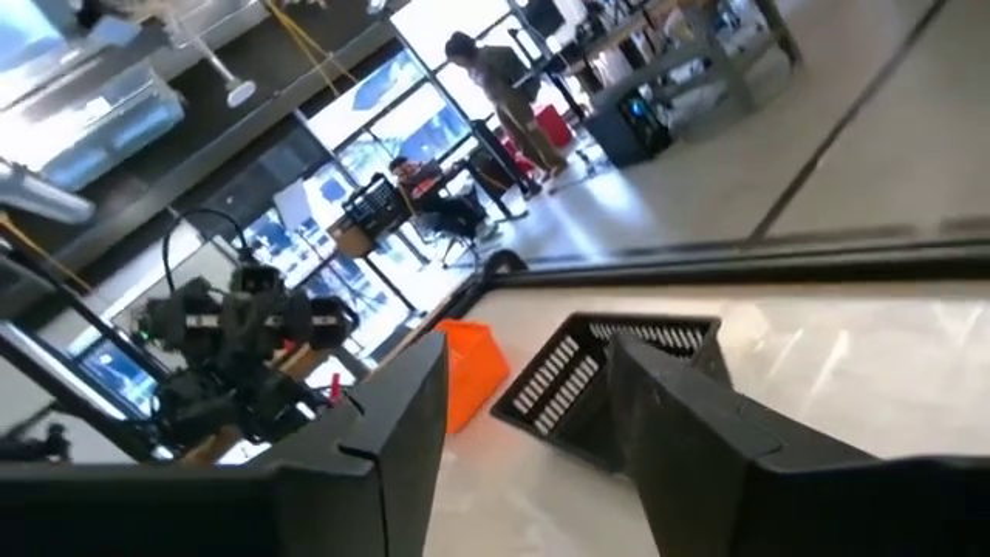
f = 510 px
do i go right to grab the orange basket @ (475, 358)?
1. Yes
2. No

2

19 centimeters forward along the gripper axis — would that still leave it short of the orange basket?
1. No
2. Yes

2

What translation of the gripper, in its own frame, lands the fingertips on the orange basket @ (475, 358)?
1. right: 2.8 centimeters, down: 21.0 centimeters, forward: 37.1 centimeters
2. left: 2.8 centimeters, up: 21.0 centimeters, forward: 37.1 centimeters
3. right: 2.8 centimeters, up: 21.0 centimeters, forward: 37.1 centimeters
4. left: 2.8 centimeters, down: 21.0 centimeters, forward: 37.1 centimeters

4

